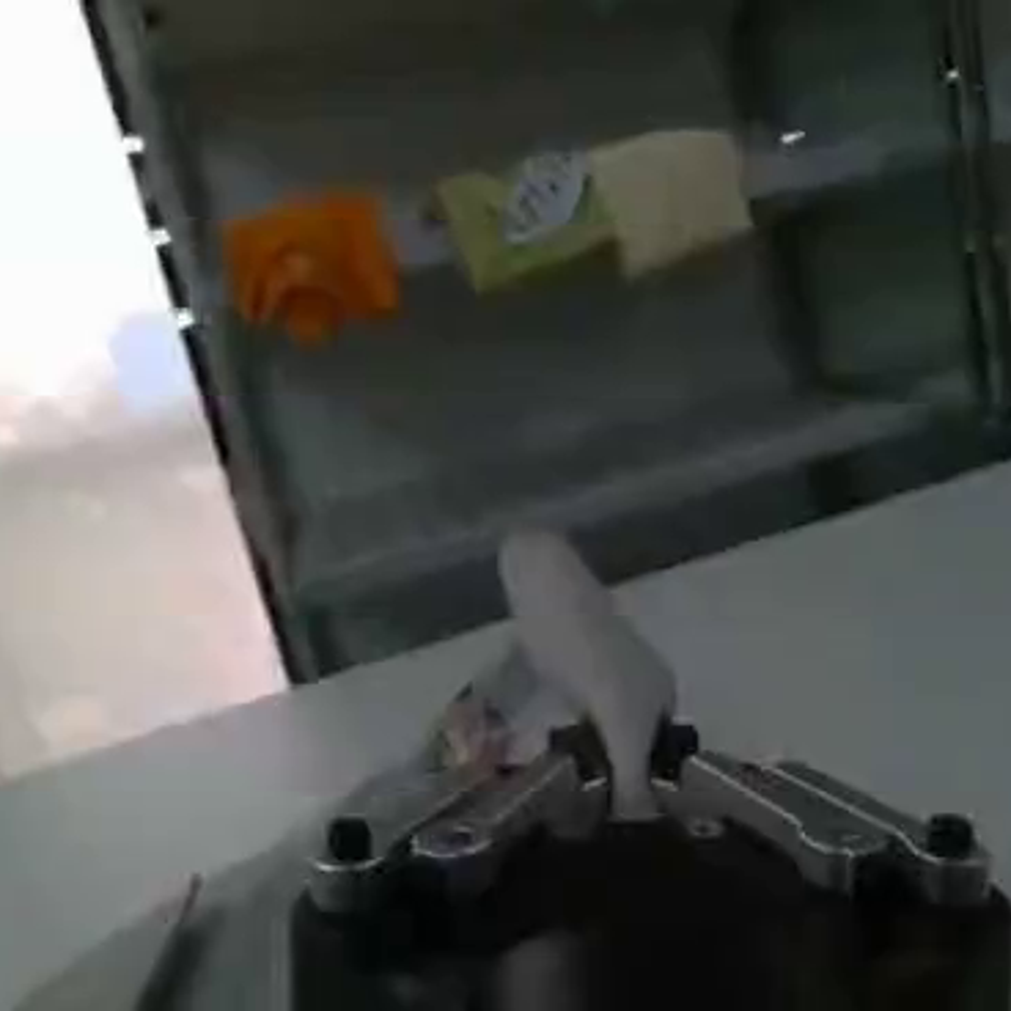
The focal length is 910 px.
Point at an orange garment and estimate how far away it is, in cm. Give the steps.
Position in the image: (309, 254)
Opposite edges: (231, 295), (388, 245)
Size in the image = √((388 - 231)² + (295 - 245)²) = 165 px
Actual size ≈ 18.5 cm
Depth = focal length × actual size / size in the image = 910 × 18.5 / 165 = 102.0 cm
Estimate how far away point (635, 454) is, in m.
1.359
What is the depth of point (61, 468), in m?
1.562
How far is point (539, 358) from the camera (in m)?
1.499
